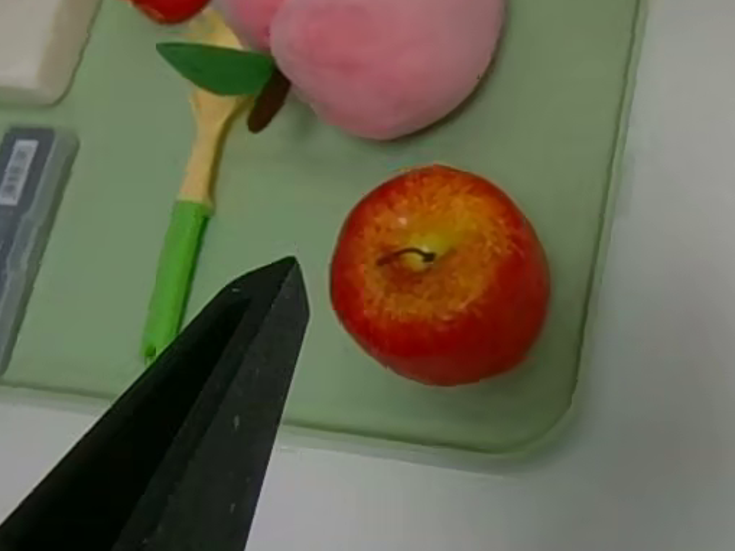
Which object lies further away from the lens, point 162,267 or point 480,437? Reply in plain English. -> Measured from the camera, the farther of point 162,267 and point 480,437 is point 162,267.
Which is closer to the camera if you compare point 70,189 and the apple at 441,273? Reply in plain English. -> Between point 70,189 and the apple at 441,273, the one that comes first in depth is the apple at 441,273.
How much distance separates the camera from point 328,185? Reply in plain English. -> From the viewpoint of this photo, point 328,185 is 44.0cm away.
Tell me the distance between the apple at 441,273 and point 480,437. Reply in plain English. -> Taking depth into account, the apple at 441,273 and point 480,437 are 8.1cm apart.
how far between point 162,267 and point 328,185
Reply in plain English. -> Point 328,185 lies at a distance from point 162,267 of about 8.1cm.
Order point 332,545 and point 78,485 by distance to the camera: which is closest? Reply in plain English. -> Between point 332,545 and point 78,485, the one more in the foreground is point 78,485.
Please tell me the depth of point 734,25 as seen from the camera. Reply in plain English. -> The camera depth at point 734,25 is 39.6cm.
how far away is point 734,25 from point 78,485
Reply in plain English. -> Point 78,485 and point 734,25 sit about 37.8cm from each other.
